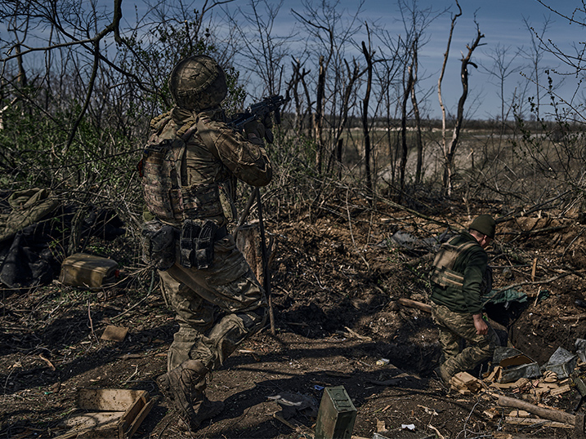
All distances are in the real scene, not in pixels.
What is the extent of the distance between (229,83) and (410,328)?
3376mm

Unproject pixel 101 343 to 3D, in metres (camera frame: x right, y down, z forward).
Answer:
(-1.66, 1.08, 4.22)

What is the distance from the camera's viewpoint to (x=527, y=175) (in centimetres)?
863

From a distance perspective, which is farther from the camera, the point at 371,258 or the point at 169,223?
the point at 371,258

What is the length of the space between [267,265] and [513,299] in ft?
9.55

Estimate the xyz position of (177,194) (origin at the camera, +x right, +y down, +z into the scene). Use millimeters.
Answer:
(-719, -156, 3013)

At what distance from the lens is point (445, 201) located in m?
7.63

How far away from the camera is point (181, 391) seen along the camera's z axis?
2.86 meters

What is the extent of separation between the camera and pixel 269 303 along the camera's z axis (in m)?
4.24

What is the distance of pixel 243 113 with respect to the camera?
3.30m

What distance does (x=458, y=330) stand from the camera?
3.91 meters

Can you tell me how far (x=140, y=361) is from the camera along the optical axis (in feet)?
12.8

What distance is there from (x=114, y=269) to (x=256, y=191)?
2251 mm

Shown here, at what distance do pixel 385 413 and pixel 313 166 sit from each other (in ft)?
14.9

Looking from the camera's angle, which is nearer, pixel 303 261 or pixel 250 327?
pixel 250 327

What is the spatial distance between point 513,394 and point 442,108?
5.89m

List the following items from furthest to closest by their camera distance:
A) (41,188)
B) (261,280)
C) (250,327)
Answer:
(41,188) → (261,280) → (250,327)

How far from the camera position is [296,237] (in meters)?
6.24

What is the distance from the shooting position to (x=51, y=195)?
5.47 m

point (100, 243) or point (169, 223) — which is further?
point (100, 243)

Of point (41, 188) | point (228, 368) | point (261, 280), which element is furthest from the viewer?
point (41, 188)

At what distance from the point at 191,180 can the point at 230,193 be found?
1.39ft

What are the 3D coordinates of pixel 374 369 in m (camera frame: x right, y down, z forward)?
(0.70, 1.28, 4.02)
